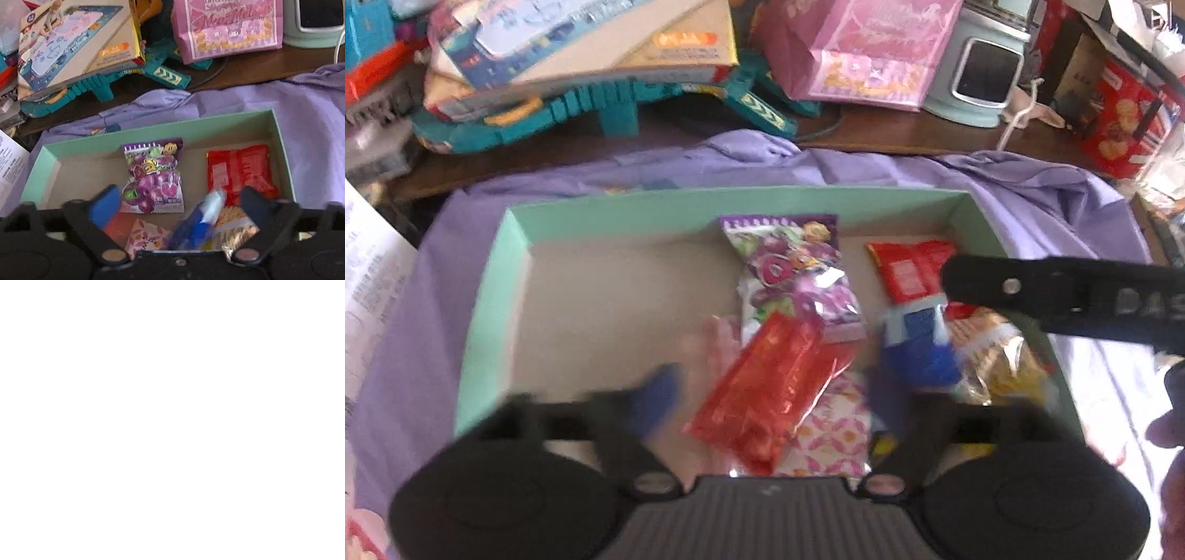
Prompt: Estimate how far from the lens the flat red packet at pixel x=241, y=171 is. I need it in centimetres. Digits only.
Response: 25.7

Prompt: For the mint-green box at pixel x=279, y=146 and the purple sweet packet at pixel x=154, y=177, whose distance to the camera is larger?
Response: purple sweet packet

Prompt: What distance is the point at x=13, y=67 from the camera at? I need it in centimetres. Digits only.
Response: 52.2

